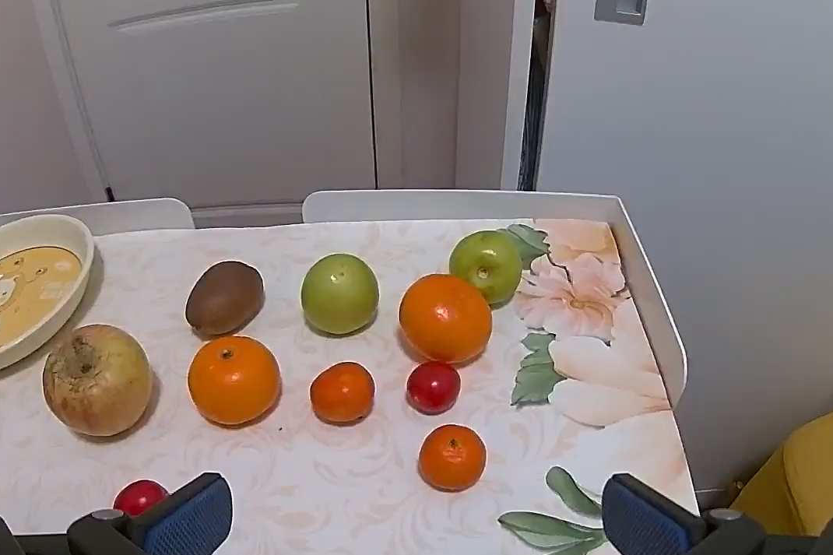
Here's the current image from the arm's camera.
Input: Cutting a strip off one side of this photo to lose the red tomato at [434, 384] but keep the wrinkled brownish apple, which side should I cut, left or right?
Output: right
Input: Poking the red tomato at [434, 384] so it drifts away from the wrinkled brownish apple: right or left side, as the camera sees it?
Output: left
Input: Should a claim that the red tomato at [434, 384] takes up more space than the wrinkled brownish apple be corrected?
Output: yes
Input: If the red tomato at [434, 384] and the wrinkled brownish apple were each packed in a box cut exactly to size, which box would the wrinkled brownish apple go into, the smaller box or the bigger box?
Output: the bigger box
